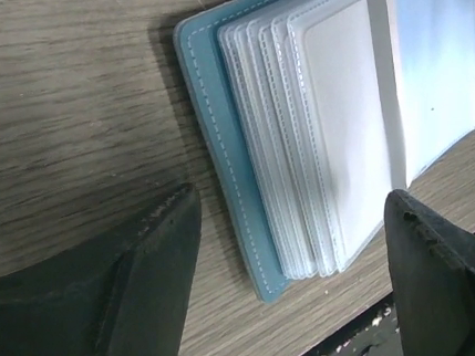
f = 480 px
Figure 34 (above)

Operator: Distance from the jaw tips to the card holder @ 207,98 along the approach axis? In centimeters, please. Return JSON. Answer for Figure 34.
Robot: {"estimate_cm": 1.5}
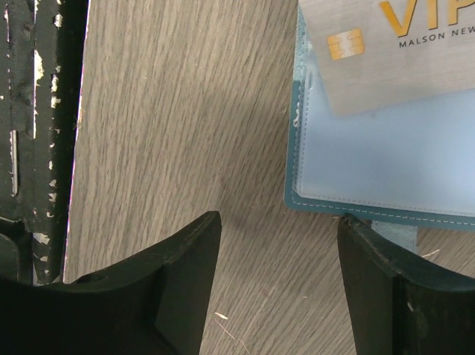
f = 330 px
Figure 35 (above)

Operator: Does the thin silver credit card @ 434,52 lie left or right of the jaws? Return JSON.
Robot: {"estimate": "right"}
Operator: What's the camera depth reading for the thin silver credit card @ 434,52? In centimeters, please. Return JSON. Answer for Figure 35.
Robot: {"estimate_cm": 10.4}
